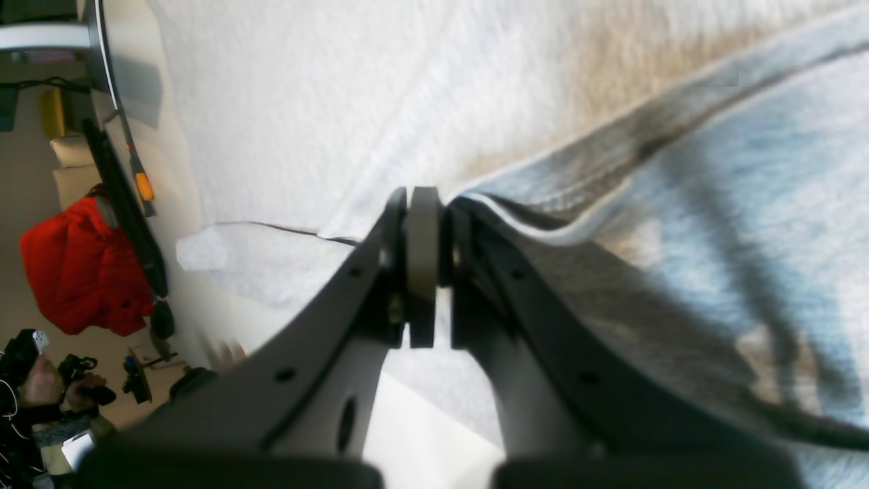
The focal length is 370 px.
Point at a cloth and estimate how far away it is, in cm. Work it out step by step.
Position in the image: (85, 276)
Opposite edges: (56, 216), (109, 328)
Span in pixels = sqrt((109 - 56)**2 + (328 - 216)**2) = 124 px
True span ~ 48.0 cm
Depth = focal length * true span / span in pixels = 370 * 48.0 / 124 = 143.2 cm
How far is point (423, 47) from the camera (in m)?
0.160
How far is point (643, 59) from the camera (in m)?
0.107
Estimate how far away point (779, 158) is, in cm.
9.2
